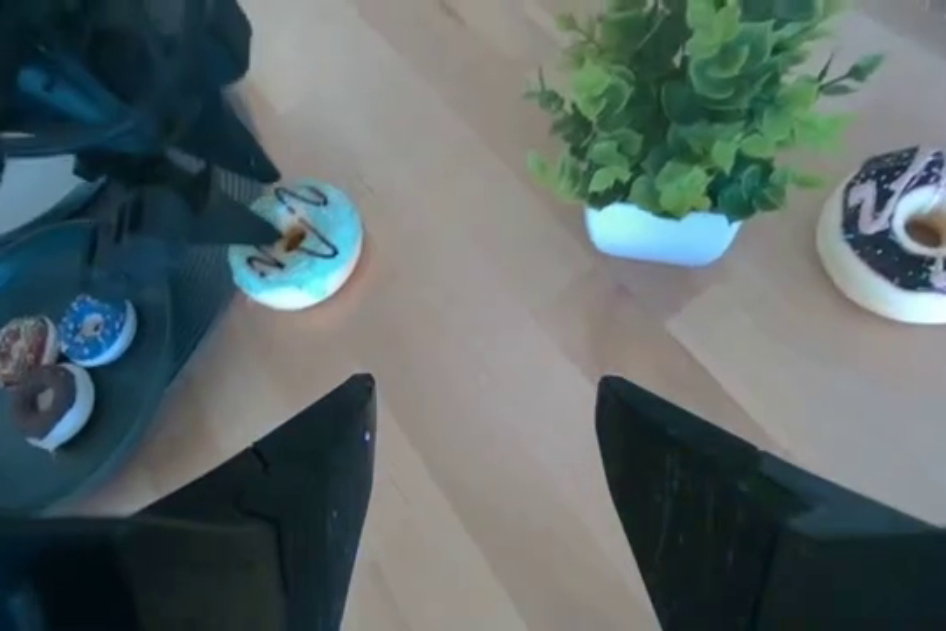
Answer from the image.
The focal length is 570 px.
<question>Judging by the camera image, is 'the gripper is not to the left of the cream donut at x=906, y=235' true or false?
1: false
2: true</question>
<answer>1</answer>
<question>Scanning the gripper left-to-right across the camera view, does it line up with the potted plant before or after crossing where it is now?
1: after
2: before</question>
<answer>1</answer>
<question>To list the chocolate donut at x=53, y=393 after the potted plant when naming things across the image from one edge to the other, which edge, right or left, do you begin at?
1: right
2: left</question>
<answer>1</answer>
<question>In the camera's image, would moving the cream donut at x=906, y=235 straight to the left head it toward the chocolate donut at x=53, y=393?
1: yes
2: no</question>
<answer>1</answer>
